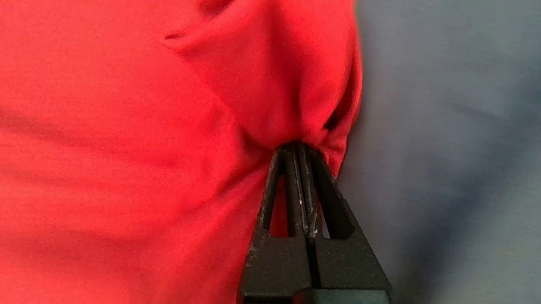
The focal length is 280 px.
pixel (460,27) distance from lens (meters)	0.088
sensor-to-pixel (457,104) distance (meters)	0.089
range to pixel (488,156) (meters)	0.088
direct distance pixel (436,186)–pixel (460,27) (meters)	0.053
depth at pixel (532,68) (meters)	0.086
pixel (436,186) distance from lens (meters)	0.093
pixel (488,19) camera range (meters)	0.087
